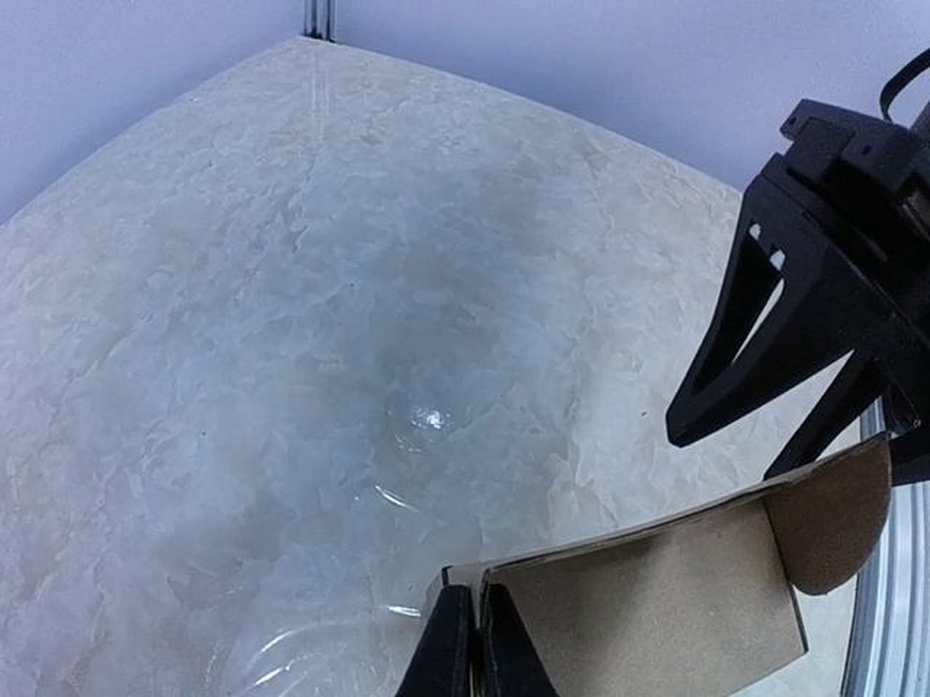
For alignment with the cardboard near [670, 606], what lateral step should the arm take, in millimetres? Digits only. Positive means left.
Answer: -57
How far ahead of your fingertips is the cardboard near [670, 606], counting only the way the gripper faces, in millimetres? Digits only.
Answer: 19
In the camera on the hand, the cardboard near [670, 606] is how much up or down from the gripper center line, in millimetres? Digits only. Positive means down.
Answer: +35
